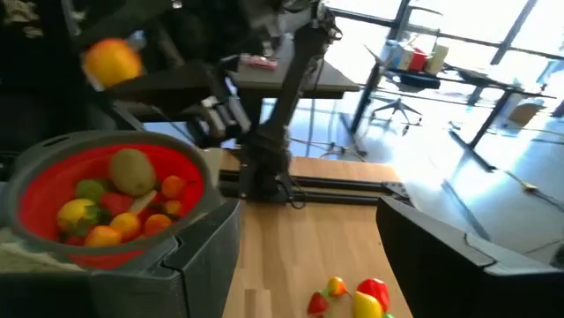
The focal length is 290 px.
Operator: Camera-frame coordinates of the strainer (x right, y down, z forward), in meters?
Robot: (-0.276, 0.005, 0.333)
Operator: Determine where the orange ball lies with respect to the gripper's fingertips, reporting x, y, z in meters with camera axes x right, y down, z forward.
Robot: (-0.121, -0.079, 0.070)
